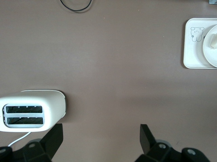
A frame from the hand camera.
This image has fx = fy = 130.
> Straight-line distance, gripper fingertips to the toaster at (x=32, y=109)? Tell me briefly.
Roughly 0.435 m.
